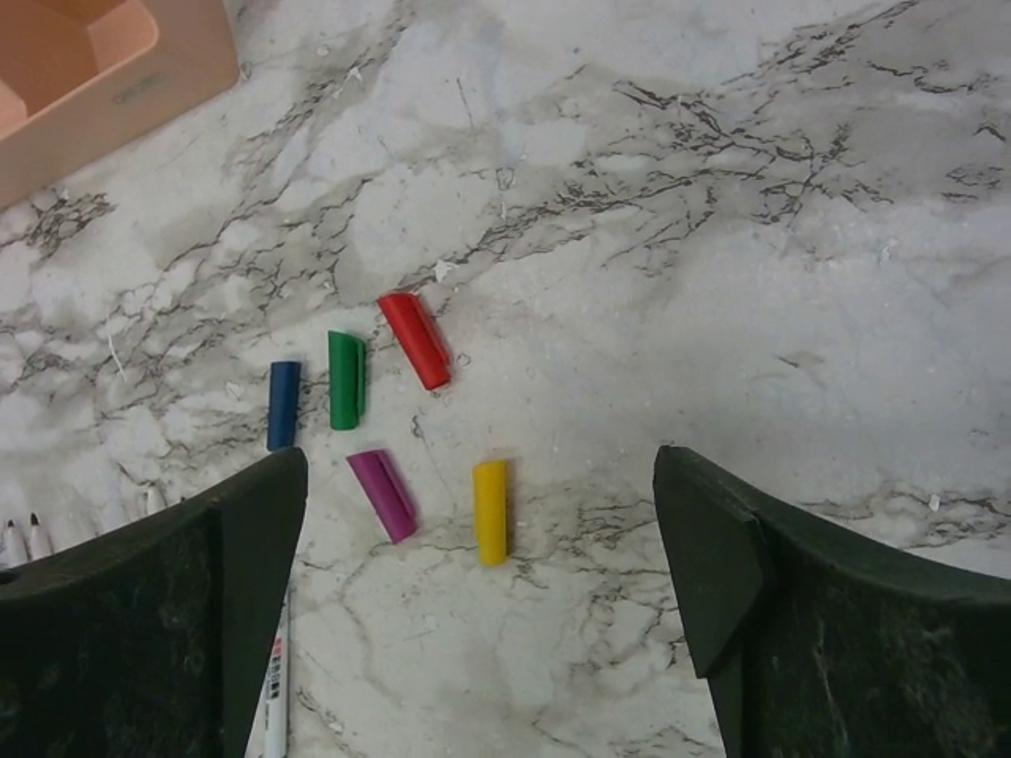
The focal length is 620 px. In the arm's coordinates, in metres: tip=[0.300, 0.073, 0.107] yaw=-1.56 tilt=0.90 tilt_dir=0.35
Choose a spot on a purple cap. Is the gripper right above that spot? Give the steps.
Purple cap: pixel (376, 474)
Spot straight below the gripper: (580, 419)
Error right in the picture: about -0.084 m
Error up in the picture: about -0.025 m
Picture right, in the arm's axes = (cos(yaw), sin(yaw)) = (cos(-1.56), sin(-1.56)) = (0.011, -1.000)
Picture up, in the arm's axes = (-sin(yaw), cos(yaw)) = (1.000, 0.011)
Move = error right * picture right + error up * picture up = -0.084 * (0.011, -1.000) + (-0.025) * (1.000, 0.011) = (-0.026, 0.084) m
New position = tip + move = (0.300, 0.073) + (-0.026, 0.084) = (0.274, 0.157) m
Length of the move = sqrt((-0.026)^2 + 0.084^2) = 0.088 m
Lined up (within 0.02 m)? 0.088 >= 0.02, so no
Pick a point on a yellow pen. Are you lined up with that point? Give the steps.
Yellow pen: pixel (493, 472)
Spot straight below the gripper: (580, 419)
Error right in the picture: about -0.031 m
Error up in the picture: about -0.021 m
Picture right, in the arm's axes = (cos(yaw), sin(yaw)) = (cos(-1.56), sin(-1.56)) = (0.011, -1.000)
Picture up, in the arm's axes = (-sin(yaw), cos(yaw)) = (1.000, 0.011)
Move = error right * picture right + error up * picture up = -0.031 * (0.011, -1.000) + (-0.021) * (1.000, 0.011) = (-0.021, 0.031) m
New position = tip + move = (0.300, 0.073) + (-0.021, 0.031) = (0.279, 0.104) m
Length of the move = sqrt((-0.021)^2 + 0.031^2) = 0.037 m
Lined up (within 0.02 m)? 0.037 >= 0.02, so no
